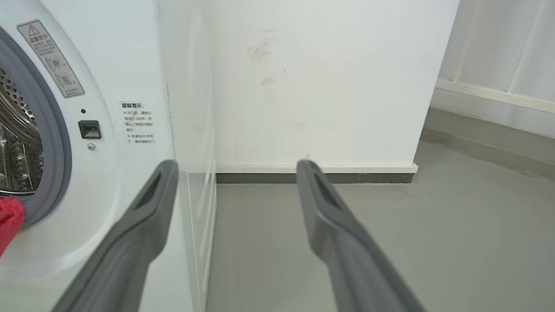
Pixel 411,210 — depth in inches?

40.3 inches

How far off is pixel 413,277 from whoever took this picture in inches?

30.0 inches

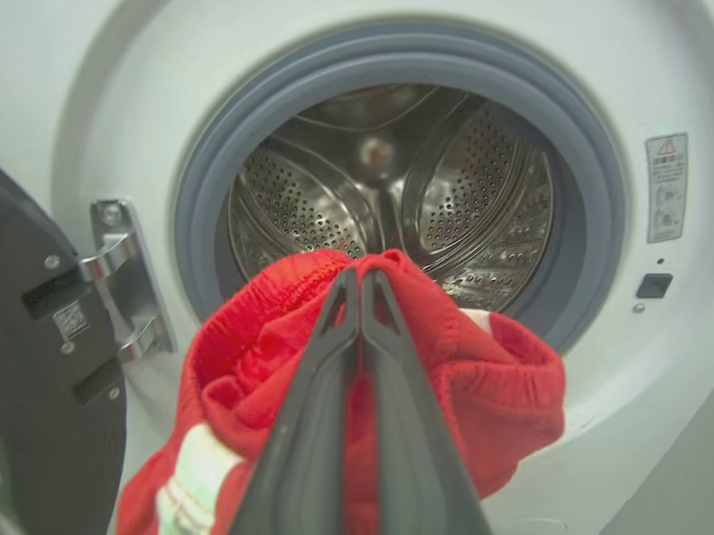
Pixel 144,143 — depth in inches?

9.5 inches

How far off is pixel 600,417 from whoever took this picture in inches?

13.6 inches

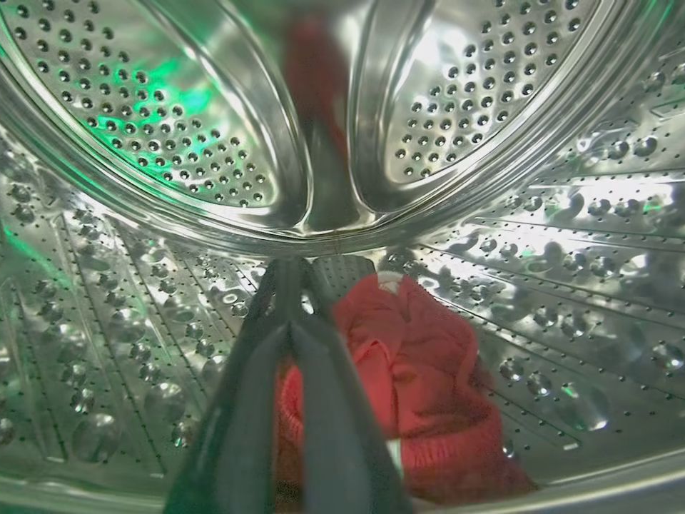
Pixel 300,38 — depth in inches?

10.4 inches

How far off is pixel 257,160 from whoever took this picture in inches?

12.6 inches

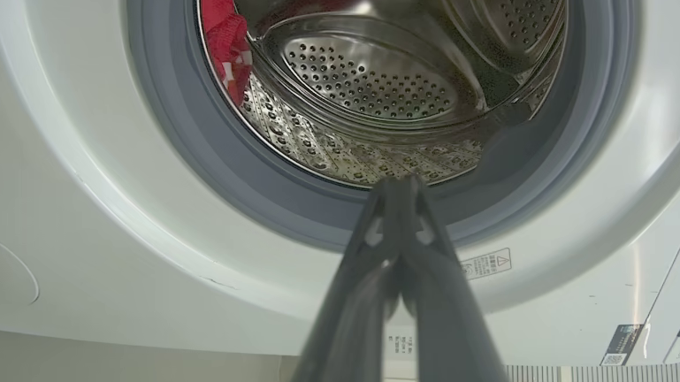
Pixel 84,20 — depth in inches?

12.7 inches

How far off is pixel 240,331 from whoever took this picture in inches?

18.4 inches

